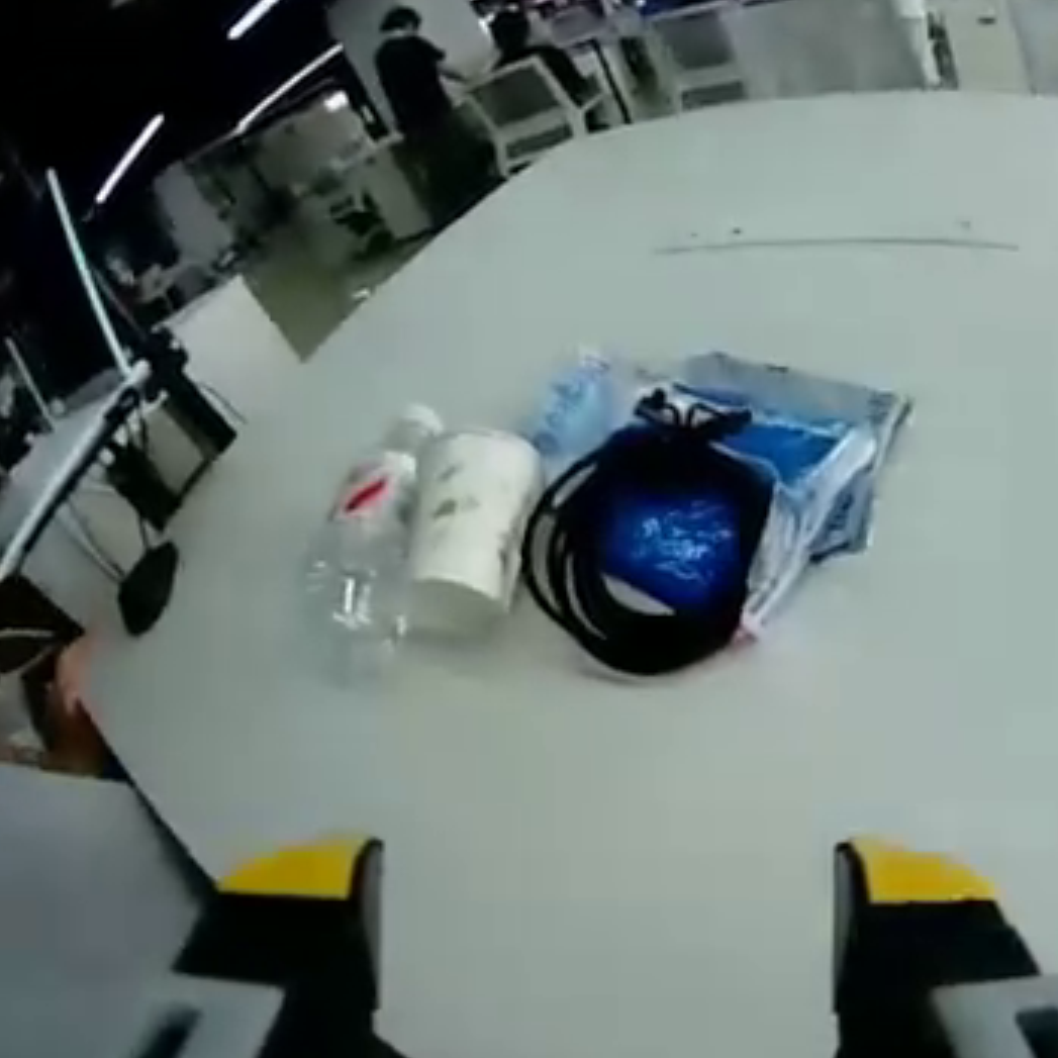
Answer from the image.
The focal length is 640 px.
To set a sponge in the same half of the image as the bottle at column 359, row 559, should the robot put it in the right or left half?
Left
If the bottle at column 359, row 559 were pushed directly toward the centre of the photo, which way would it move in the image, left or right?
Right
